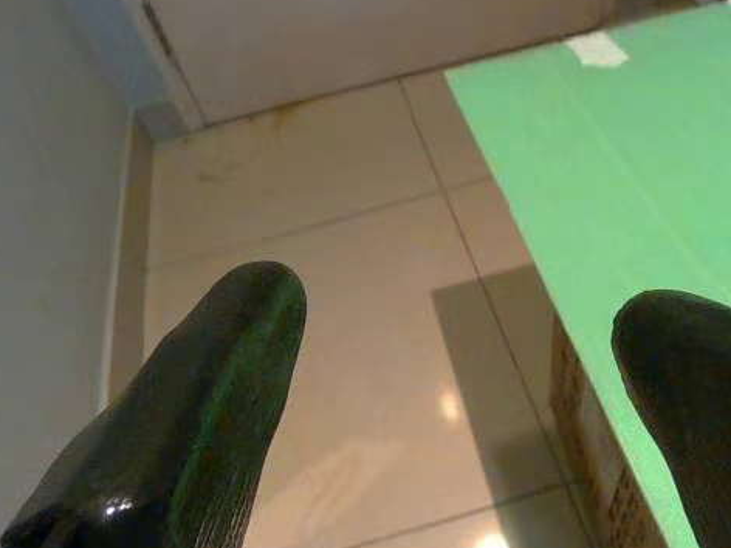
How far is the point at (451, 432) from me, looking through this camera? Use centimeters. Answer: Roughly 83.4 centimeters
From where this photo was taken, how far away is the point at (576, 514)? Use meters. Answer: Roughly 0.754 meters
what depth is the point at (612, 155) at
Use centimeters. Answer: Roughly 36.8 centimeters
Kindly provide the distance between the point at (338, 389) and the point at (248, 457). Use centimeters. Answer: Roughly 82.8 centimeters
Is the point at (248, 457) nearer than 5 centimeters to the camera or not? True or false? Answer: False
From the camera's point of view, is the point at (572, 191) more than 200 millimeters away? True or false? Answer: True
